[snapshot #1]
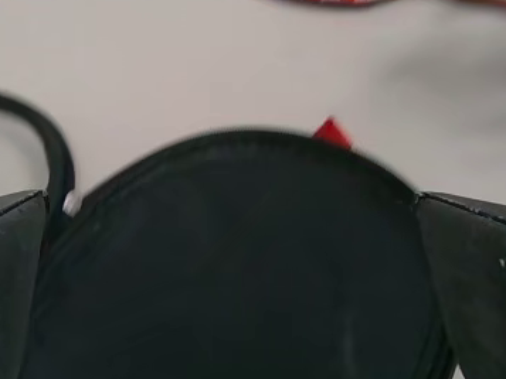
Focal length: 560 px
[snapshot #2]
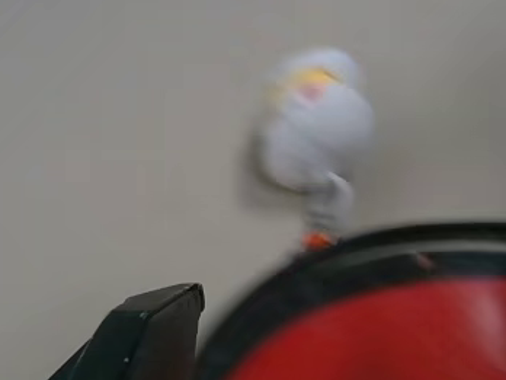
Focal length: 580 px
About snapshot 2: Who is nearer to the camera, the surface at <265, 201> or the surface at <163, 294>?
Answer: The surface at <163, 294>.
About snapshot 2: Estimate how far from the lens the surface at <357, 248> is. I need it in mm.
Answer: 227 mm.
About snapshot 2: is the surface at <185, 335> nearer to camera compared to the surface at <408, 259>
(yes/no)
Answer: Yes.
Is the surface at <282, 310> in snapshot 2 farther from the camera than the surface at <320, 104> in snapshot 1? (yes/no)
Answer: No.
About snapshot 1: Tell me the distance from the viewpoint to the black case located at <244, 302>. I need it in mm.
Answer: 237 mm.
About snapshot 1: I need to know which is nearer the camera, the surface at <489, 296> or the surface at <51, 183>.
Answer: The surface at <489, 296>.
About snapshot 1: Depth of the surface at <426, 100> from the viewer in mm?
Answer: 340 mm.
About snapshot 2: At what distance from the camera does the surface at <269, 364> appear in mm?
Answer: 191 mm.
